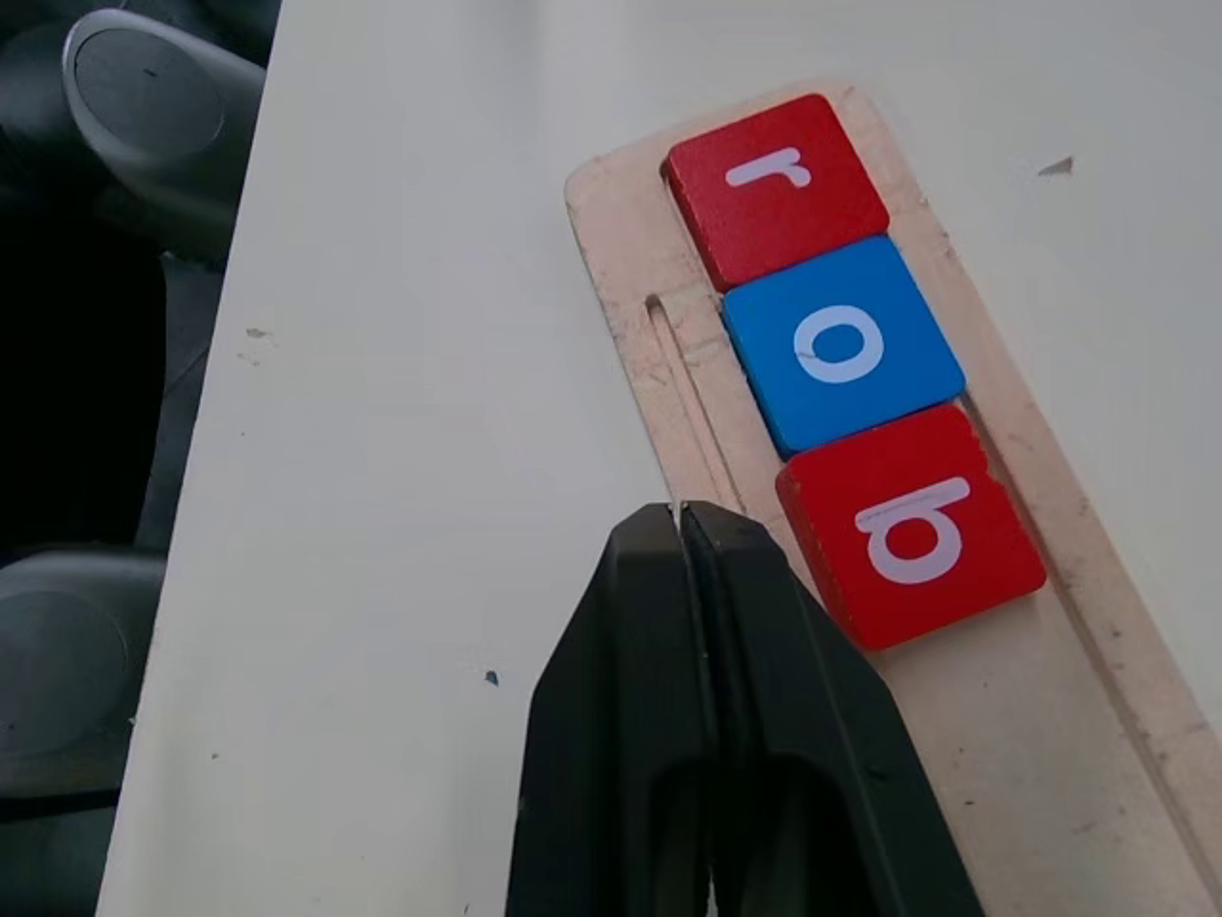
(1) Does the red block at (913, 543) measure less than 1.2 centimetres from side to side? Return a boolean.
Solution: False
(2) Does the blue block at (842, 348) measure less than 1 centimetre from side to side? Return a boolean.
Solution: False
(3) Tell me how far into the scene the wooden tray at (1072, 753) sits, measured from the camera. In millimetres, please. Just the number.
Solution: 102
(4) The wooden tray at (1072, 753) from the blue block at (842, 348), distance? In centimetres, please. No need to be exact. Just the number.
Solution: 7
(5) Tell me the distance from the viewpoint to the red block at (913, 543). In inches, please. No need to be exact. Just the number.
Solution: 4
